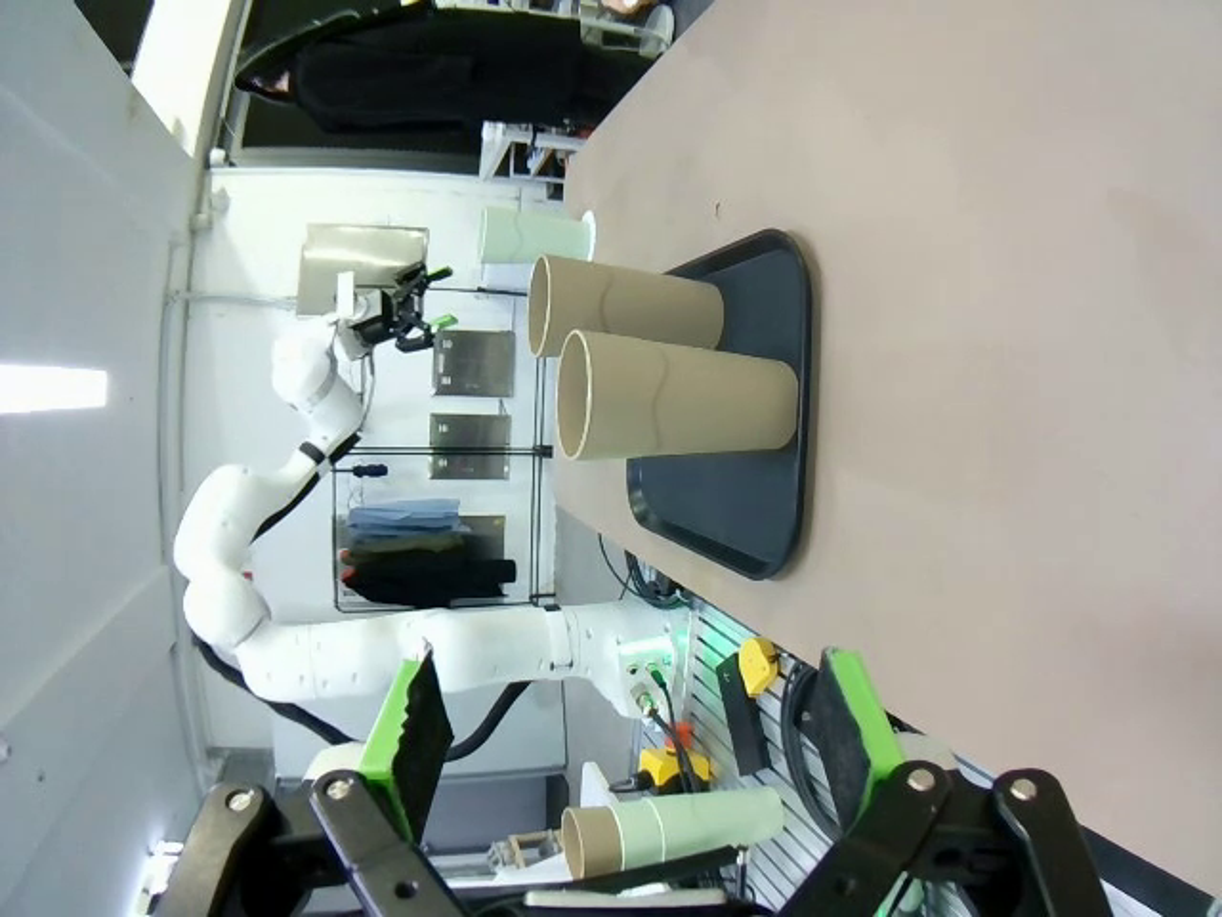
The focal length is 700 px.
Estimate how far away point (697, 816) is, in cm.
69.7
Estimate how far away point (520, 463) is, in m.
4.429
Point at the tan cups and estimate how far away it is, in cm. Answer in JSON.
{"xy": [667, 402], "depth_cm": 43.6}
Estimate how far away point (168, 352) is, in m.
3.588
